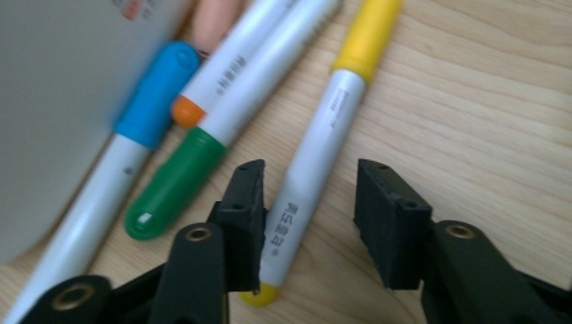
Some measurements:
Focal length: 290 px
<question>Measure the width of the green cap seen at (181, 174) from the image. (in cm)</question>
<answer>approx. 1.6 cm</answer>
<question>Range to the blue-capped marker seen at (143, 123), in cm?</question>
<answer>approx. 11.6 cm</answer>
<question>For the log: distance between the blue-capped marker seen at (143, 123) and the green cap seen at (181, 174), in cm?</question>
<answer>approx. 2.8 cm</answer>
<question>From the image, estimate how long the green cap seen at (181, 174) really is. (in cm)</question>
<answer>approx. 4.6 cm</answer>
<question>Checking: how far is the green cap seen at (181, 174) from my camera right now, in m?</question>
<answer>approx. 0.109 m</answer>
